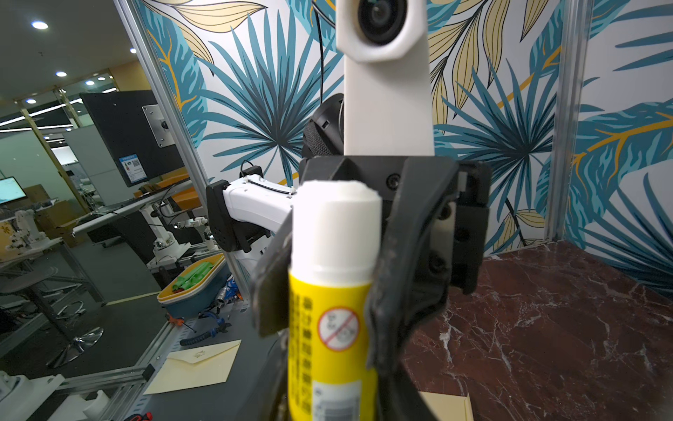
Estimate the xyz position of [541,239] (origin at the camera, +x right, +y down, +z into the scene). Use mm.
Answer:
(696, 100, 780)

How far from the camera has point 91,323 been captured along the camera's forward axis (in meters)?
2.401

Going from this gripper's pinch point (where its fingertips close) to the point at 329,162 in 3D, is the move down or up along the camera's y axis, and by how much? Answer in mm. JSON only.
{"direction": "up", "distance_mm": 69}

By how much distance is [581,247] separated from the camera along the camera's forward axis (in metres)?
0.684

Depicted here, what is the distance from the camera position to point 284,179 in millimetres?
700

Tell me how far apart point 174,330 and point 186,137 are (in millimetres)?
585

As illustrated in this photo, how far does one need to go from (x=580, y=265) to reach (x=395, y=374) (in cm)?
84.7

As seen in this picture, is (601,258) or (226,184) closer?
(226,184)

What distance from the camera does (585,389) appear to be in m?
0.402

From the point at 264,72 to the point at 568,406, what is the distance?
2.832 feet

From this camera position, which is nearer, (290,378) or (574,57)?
(290,378)

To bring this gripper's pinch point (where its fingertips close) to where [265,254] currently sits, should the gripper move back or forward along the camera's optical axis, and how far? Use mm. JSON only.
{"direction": "back", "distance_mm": 36}

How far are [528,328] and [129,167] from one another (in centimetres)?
106.2

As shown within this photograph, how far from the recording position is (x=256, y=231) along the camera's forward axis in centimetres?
39.7

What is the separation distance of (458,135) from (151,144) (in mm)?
896

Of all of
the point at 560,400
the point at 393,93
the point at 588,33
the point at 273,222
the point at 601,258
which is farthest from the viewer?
the point at 601,258

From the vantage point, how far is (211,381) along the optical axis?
0.584 meters

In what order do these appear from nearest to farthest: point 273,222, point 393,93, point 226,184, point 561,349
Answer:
point 393,93 < point 273,222 < point 226,184 < point 561,349

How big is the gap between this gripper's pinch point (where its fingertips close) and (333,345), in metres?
0.050

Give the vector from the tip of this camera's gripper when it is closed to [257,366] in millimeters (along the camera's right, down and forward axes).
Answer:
(-184, 321, 498)

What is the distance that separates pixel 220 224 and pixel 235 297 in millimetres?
576

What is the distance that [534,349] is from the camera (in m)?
0.476

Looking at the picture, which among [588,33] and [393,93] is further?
[588,33]

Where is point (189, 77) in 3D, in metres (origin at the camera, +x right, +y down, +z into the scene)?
(-0.360, -0.308, 0.603)

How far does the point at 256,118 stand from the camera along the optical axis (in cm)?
64.0

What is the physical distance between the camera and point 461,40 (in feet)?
1.882

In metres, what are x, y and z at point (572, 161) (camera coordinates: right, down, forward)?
(0.670, -0.117, 0.653)
